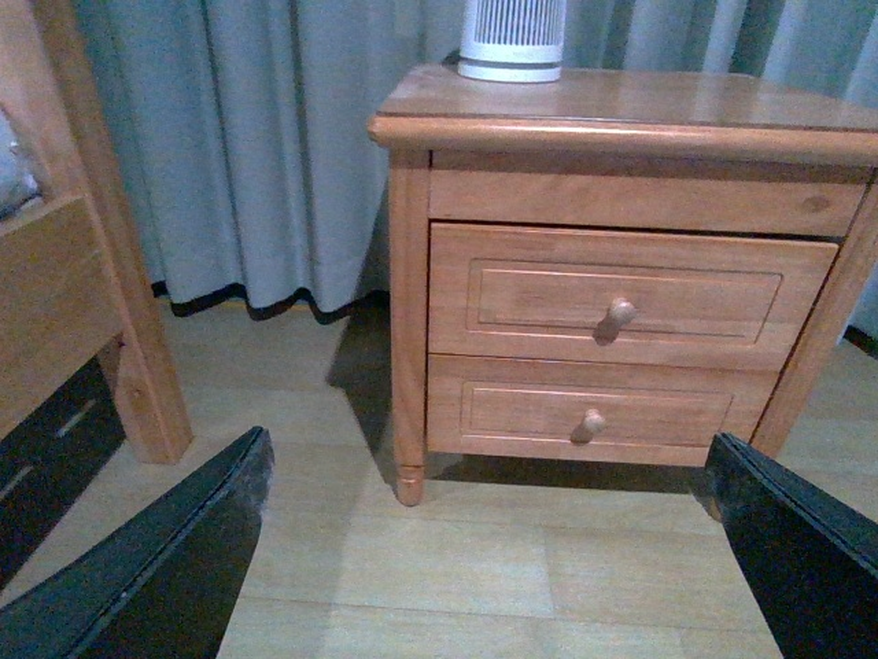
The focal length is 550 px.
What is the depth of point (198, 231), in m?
0.955
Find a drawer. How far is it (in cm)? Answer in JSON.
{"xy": [516, 291], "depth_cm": 51.8}
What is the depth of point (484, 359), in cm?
56.1
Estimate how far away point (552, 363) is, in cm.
55.9
